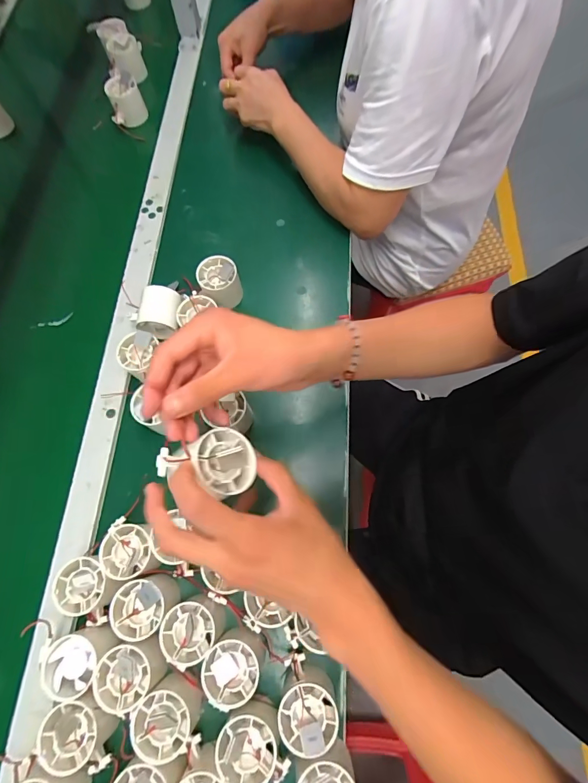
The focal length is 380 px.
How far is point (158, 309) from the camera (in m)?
0.488
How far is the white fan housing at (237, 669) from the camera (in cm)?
37.4
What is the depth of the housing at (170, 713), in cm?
35.8
